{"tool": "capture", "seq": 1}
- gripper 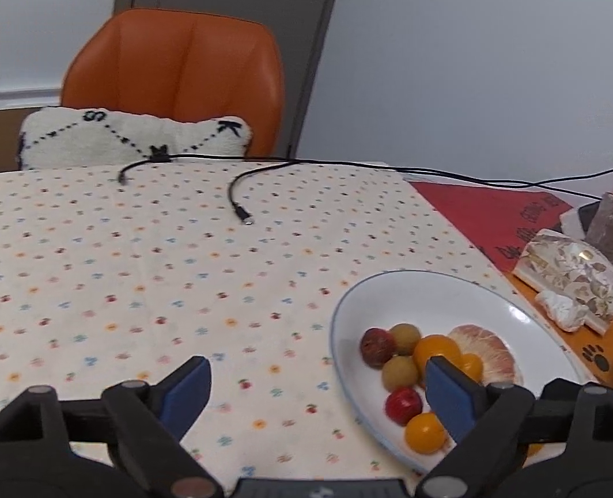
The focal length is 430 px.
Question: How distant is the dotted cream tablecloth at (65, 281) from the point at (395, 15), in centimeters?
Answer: 138.9 cm.

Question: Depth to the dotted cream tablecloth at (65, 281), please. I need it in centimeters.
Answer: 30.2 cm.

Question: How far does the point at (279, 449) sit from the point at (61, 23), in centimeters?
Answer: 163.9 cm.

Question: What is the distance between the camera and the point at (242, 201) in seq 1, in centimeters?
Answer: 47.0 cm.

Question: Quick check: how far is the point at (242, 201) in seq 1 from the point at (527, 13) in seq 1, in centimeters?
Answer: 91.3 cm.

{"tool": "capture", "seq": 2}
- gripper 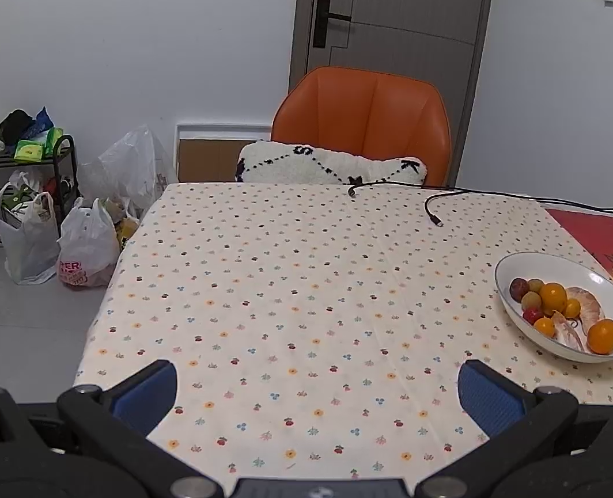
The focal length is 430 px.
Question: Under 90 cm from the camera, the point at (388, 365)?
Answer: Yes.

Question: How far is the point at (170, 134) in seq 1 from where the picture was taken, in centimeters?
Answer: 78.6 cm.

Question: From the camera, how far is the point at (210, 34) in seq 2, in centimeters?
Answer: 164.5 cm.

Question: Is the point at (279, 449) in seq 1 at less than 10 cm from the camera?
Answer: No.

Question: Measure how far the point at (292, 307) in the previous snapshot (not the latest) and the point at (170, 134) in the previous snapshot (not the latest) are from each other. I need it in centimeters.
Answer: 57.9 cm.

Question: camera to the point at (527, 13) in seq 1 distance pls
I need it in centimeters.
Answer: 85.7 cm.

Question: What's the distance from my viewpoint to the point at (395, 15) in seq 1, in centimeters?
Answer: 130.0 cm.

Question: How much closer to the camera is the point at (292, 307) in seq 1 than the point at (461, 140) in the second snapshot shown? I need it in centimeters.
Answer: 166.7 cm.

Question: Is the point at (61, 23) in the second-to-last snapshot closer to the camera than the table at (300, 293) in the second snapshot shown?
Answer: No.

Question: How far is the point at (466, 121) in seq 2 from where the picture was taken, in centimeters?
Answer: 196.1 cm.

